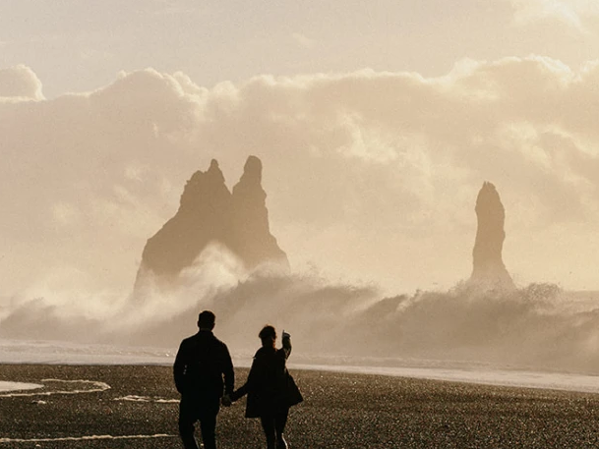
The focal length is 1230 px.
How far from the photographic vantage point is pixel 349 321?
234 feet

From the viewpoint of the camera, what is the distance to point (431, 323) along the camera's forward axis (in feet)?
216

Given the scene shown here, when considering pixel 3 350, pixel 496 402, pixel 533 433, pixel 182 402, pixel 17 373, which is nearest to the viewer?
pixel 182 402

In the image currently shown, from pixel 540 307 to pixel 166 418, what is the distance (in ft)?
131

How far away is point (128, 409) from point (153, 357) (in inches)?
971

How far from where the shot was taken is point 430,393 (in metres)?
32.9

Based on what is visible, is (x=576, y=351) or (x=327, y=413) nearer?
(x=327, y=413)

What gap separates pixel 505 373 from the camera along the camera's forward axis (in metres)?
45.2

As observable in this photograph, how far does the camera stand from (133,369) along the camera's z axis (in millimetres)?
39787

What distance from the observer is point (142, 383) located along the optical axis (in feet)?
110

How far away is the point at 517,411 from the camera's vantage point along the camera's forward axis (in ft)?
91.5

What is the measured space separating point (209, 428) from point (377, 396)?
53.3ft

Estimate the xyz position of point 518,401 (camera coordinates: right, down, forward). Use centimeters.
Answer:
(533, 431, 3083)

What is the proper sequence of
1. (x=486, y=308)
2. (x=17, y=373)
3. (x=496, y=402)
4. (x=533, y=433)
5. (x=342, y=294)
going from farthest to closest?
1. (x=342, y=294)
2. (x=486, y=308)
3. (x=17, y=373)
4. (x=496, y=402)
5. (x=533, y=433)

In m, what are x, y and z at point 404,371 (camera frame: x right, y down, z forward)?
(3.73, 5.25, 44.76)

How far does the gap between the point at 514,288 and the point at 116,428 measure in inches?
1765

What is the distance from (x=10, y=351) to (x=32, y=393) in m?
24.9

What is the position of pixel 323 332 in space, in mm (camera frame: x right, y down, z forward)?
(1332, 6261, 72247)

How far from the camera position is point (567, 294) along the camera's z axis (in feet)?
218

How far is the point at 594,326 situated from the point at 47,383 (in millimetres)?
31399

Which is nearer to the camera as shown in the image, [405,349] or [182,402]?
[182,402]

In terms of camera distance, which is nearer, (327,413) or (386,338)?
(327,413)

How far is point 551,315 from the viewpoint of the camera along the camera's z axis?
197 ft
